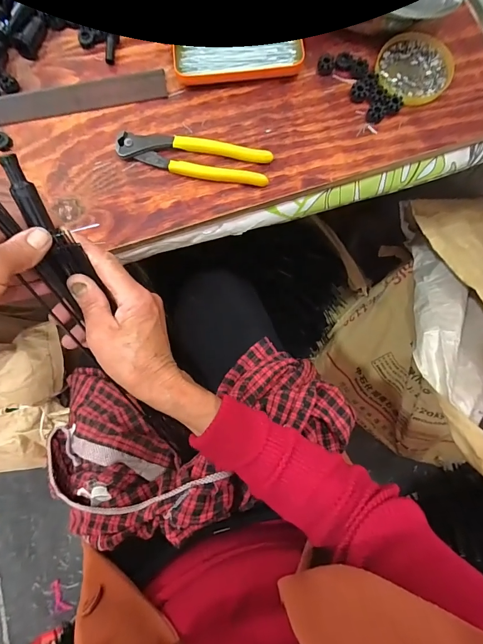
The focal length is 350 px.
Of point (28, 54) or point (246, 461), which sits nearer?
point (246, 461)

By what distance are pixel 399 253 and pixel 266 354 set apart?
22.78 inches

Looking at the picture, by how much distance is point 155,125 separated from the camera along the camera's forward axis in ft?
1.307

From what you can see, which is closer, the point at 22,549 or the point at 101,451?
the point at 101,451

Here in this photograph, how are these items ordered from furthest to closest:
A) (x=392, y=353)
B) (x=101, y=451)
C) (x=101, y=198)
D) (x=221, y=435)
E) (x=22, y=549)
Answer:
(x=22, y=549) → (x=392, y=353) → (x=101, y=451) → (x=101, y=198) → (x=221, y=435)

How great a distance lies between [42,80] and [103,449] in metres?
0.452

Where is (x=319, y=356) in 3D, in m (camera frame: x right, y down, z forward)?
(0.232, 0.103, 1.044)

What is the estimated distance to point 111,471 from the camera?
0.464 metres

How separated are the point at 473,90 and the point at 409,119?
0.090 m

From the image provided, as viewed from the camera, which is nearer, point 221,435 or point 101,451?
point 221,435

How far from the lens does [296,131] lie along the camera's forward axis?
0.396m

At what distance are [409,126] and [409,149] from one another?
3.0 centimetres

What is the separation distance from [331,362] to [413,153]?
26.94 inches

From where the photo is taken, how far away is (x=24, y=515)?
1.033 meters

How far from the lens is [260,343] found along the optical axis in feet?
1.513

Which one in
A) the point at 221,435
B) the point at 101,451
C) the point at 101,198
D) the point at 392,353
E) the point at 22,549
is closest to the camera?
the point at 221,435

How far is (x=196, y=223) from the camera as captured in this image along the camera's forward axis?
37.8cm

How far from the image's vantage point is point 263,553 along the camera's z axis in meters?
0.345

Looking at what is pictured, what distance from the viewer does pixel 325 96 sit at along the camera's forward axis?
0.403m

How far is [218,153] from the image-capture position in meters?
0.385

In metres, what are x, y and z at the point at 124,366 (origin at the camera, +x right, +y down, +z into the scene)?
(-0.095, 0.036, 0.286)

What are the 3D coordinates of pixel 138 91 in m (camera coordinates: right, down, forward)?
(-0.117, -0.264, 0.403)

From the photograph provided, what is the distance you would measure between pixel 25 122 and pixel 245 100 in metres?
0.250
